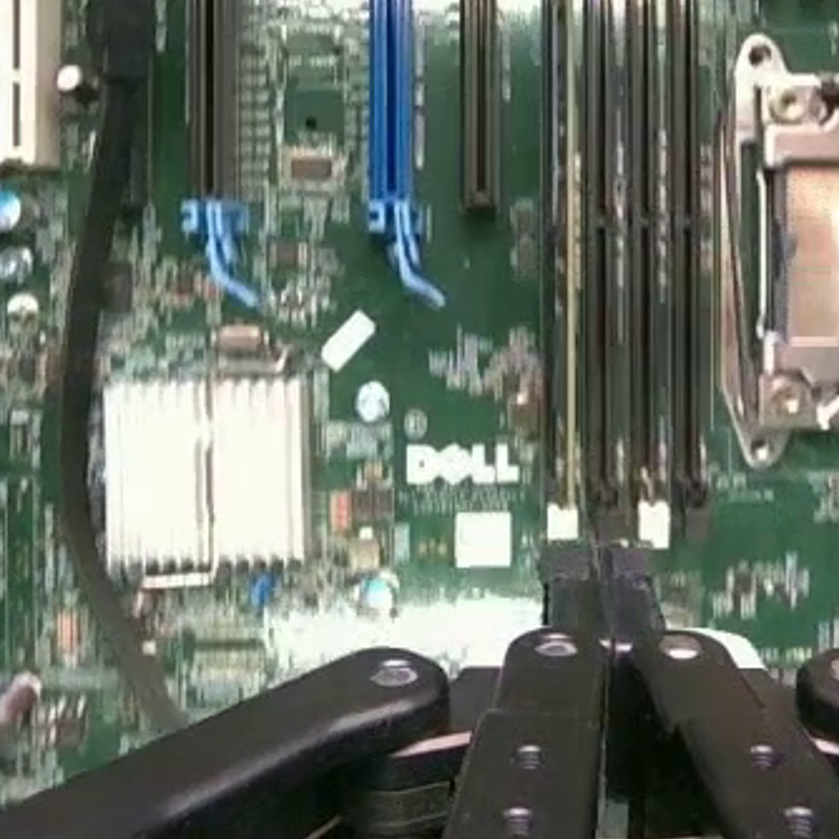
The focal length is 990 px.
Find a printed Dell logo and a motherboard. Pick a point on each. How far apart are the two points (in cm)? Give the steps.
Printed Dell logo: at (458, 465), depth: about 23.4 cm
Motherboard: at (596, 189), depth: about 23.5 cm
Gap in the image plane: about 7.3 cm
Depth gap = 23.5 - 23.4 = 0.1 cm
Total distance = sqrt(gap in the image plane^2 + depth gap^2) = sqrt(7.3^2 + 0.1^2) = 7.3 cm
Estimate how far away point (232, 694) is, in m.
0.231
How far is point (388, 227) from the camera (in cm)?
22.6
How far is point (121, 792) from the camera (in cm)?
8.0
